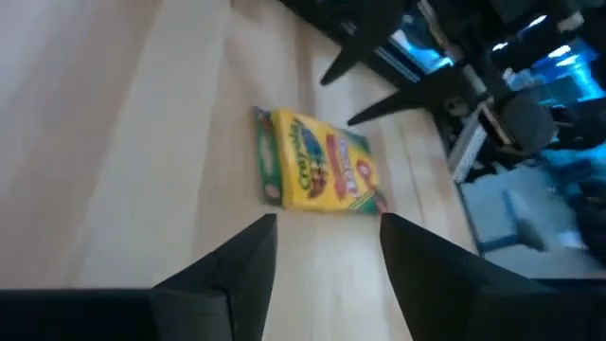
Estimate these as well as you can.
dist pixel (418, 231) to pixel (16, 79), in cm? ~16.7 cm
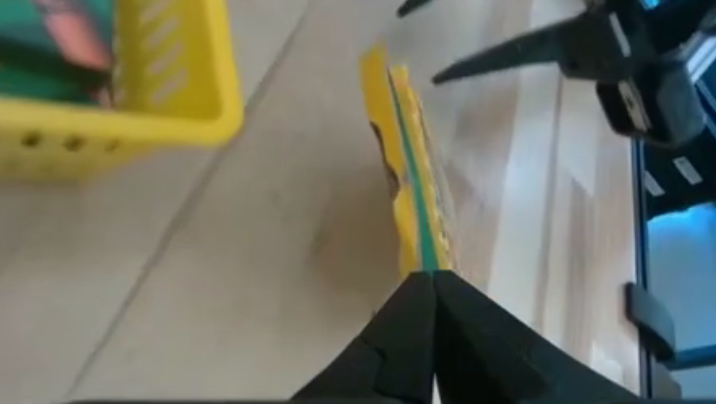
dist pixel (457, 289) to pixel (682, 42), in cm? ~18.6 cm
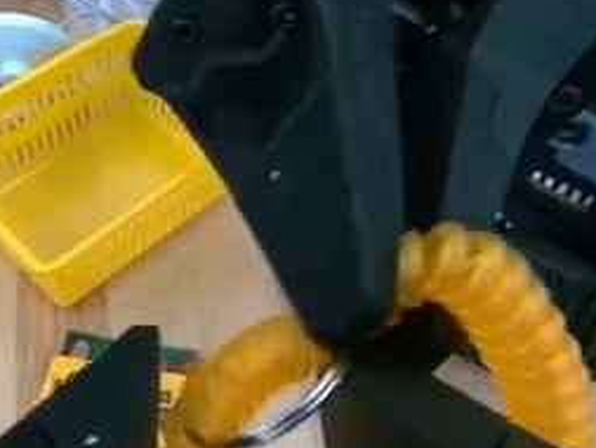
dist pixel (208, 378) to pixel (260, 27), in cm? ~6.7 cm
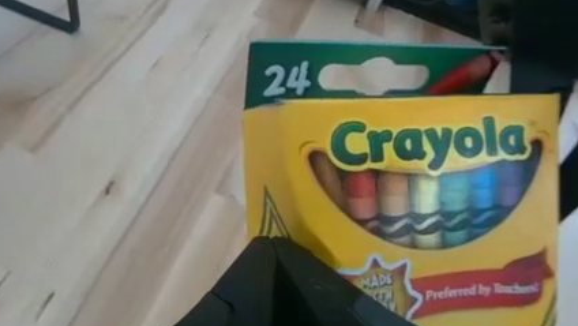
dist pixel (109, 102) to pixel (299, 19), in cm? ~21.0 cm
